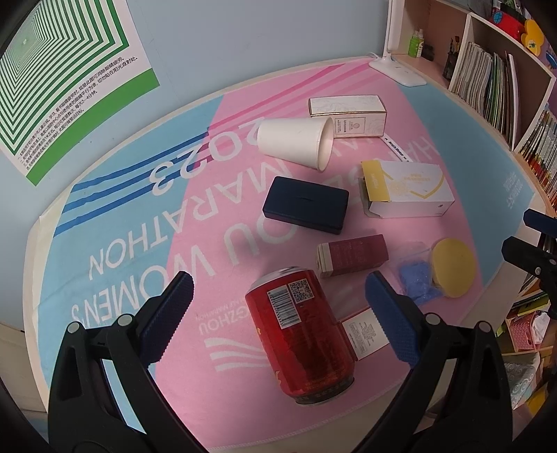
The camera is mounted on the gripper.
Please report how much more distance separates the camera from pixel (177, 96) than from pixel (362, 374). Reply in plain English.
The offset in depth of pixel (177, 96) relative to pixel (362, 374) is 23.8 cm.
depth of pixel (245, 195)
Reply in plain English.
Along the camera's viewing axis, pixel (245, 195) is 27.0 cm out.
How far does the camera sit from the red can at (300, 336)? Reply in plain English.
By my estimate, the red can at (300, 336) is 13.3 cm from the camera.
Is pixel (238, 312) farther from the camera than pixel (373, 152), or is it the other way around? Reply in plain English.
Given pixel (238, 312) and pixel (373, 152), the farther one from the lens is pixel (373, 152).
Quick one: pixel (374, 331) or pixel (401, 235), which is farther out from the camera? Reply in plain English.
Depth comparison of pixel (401, 235) and pixel (374, 331): the farther is pixel (401, 235).
what's the real distance the red can at (300, 336) to pixel (177, 96)
Reply in plain English.
A string stretched from the red can at (300, 336) to pixel (177, 96) would measure 51.4 cm.
Give me the direct distance from pixel (362, 374) to pixel (373, 152). Reply in plain English.
The estimated distance from pixel (373, 152) to pixel (362, 374) is 28.5 cm.
